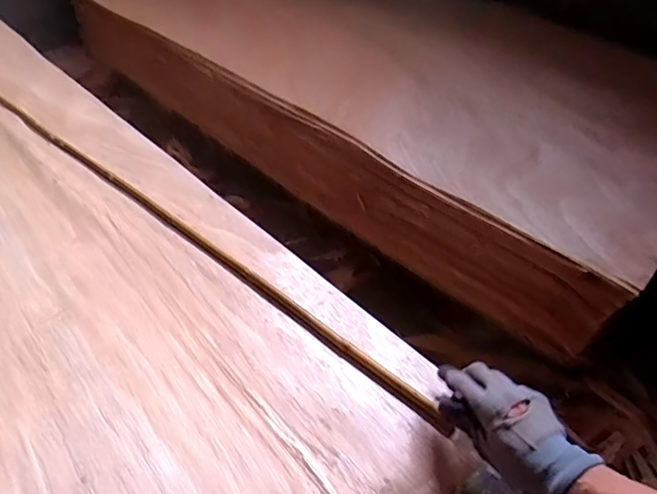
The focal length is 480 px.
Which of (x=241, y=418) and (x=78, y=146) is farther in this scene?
(x=78, y=146)

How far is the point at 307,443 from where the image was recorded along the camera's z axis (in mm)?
547

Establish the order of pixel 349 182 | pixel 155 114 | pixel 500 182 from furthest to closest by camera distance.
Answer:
pixel 155 114 > pixel 349 182 > pixel 500 182

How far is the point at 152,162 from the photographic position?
96.7cm

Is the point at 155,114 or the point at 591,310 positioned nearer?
the point at 591,310

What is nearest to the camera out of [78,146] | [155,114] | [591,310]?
[78,146]

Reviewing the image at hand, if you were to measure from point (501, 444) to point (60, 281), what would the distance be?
0.63 m

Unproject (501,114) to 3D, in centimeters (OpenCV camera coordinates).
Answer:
(54.5, -41.7, 155.4)

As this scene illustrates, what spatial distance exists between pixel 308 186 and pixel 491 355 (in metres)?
0.82

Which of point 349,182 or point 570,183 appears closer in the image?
point 570,183

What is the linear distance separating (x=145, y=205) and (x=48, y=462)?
1.443 ft

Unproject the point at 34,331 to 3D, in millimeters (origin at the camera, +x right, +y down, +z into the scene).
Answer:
(-399, 115, 641)

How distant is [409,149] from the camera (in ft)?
4.68

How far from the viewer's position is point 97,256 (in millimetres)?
745

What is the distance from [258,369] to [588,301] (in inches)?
33.55

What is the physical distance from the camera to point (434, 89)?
5.516 feet

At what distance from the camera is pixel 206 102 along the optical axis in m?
1.90

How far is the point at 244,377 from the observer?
0.60 meters

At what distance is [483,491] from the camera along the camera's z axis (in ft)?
1.73

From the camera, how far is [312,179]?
64.43 inches

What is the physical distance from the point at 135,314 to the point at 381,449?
0.38 m

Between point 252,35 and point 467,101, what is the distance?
0.88 metres

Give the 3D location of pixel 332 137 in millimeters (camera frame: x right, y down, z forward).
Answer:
(10, -324, 1448)
